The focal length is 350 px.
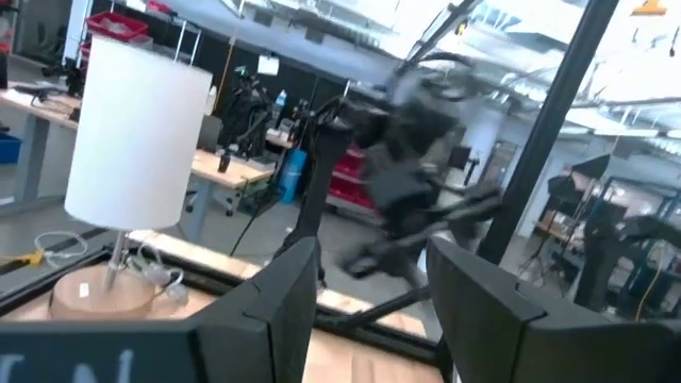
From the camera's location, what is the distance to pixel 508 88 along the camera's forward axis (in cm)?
427.7

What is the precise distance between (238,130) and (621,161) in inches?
188.80

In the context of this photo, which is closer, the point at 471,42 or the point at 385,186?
the point at 385,186

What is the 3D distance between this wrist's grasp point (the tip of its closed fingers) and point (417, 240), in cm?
26.0

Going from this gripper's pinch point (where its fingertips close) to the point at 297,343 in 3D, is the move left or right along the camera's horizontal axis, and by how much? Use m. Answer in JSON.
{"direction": "left", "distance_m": 0.020}

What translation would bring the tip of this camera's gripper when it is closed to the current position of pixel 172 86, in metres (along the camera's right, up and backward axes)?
(-0.240, 0.165, -0.352)

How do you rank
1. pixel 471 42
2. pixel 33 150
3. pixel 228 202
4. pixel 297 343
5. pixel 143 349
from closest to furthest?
pixel 143 349 < pixel 297 343 < pixel 33 150 < pixel 228 202 < pixel 471 42

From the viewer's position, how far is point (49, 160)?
2.962m

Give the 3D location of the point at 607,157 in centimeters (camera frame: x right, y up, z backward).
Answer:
(349.2, 48.6, -451.5)

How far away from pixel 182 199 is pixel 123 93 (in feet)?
0.603

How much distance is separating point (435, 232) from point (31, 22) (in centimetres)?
588.4

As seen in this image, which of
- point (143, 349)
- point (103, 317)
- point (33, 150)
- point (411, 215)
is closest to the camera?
point (143, 349)

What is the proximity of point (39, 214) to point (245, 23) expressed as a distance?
3.289 m

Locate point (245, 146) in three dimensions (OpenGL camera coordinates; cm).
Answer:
(-76.0, 37.5, -267.1)

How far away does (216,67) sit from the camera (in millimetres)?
4190

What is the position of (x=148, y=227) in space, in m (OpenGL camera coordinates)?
(-0.286, -0.048, -0.503)

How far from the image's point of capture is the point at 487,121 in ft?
14.436

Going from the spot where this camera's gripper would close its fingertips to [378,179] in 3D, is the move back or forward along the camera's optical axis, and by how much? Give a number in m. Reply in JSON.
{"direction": "forward", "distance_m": 0.264}

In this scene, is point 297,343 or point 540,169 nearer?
point 297,343

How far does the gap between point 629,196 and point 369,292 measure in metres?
3.892

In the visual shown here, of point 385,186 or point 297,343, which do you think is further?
point 385,186

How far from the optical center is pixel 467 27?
3.911 m

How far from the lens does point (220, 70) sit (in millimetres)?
4207

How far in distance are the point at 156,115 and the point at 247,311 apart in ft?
1.588

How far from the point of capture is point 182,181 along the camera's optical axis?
0.540m

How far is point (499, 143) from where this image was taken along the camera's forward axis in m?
4.383

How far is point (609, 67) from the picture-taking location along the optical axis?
3.756 meters
